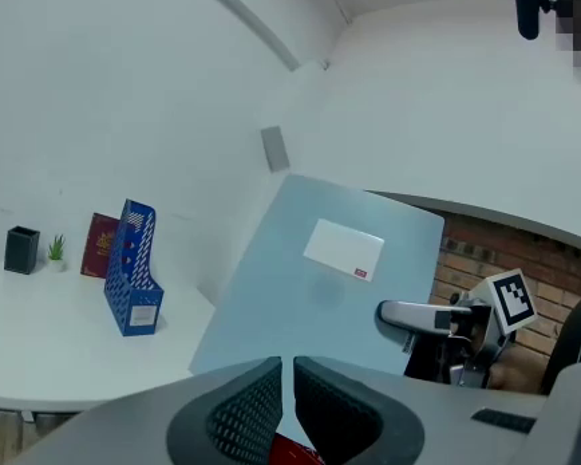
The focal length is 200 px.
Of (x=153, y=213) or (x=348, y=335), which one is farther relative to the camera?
(x=153, y=213)

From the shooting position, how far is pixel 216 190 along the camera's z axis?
0.903m

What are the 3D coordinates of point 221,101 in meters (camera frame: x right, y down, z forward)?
(-0.308, -0.612, 0.839)

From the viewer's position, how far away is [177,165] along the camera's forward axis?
75.6 cm

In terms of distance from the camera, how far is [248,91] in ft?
3.027

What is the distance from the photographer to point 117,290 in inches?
16.27

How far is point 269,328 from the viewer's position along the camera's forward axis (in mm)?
215

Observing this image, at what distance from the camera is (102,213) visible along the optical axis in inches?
22.34

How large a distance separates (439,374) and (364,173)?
0.785 metres

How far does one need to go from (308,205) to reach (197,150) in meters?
0.749

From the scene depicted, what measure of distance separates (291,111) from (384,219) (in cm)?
94.5

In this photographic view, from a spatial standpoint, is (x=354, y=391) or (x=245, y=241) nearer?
(x=354, y=391)

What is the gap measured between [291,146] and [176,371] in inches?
39.91

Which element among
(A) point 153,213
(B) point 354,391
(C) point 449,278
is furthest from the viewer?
(C) point 449,278

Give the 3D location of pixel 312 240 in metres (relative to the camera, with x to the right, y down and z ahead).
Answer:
(0.028, 0.010, 0.252)

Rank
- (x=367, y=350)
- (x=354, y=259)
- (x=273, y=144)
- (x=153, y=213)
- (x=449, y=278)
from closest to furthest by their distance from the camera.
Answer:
1. (x=367, y=350)
2. (x=354, y=259)
3. (x=153, y=213)
4. (x=449, y=278)
5. (x=273, y=144)

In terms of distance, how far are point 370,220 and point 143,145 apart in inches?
32.45

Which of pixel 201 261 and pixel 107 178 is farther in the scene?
pixel 201 261

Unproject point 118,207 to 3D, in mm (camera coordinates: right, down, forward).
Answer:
(-626, -112, 609)

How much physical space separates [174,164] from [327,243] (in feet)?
2.538

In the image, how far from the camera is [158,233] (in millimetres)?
737

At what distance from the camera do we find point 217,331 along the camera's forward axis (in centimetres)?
22.5

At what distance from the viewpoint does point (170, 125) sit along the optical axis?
0.703 meters
